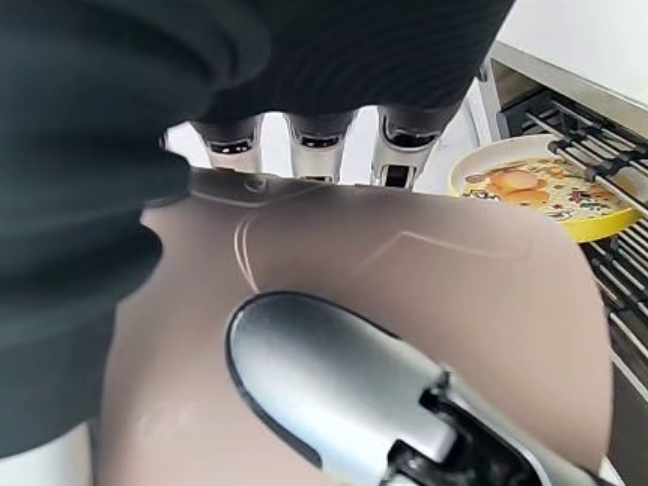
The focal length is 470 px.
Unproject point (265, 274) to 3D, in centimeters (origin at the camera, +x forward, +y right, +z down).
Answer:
(9.7, -1.2, 0.7)

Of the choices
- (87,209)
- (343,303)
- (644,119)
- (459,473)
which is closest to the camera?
(87,209)

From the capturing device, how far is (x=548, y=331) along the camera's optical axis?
104mm

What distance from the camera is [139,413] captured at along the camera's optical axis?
84 millimetres

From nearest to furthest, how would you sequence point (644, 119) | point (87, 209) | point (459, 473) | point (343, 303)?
point (87, 209)
point (459, 473)
point (343, 303)
point (644, 119)

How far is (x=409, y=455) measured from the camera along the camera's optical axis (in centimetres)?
8.0

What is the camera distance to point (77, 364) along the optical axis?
0.059 meters

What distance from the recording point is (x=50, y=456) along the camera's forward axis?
61mm

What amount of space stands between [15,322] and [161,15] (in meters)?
0.036

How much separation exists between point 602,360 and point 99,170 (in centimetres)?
10.4

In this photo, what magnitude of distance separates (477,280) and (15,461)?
0.091 metres

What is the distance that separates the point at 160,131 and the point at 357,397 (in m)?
0.054

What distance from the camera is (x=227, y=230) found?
100 millimetres

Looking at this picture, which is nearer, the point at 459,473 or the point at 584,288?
the point at 459,473

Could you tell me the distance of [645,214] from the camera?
405 millimetres

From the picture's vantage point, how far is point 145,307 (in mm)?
89

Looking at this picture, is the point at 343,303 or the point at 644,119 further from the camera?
the point at 644,119

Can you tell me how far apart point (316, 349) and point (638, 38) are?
0.421 metres

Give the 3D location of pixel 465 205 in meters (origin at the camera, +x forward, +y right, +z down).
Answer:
(0.119, 0.034, -0.009)

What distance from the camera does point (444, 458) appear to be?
79 mm

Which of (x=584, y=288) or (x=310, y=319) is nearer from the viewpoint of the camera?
(x=310, y=319)

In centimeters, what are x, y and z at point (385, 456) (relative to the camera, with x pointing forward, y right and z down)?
(7.9, 1.1, 3.7)
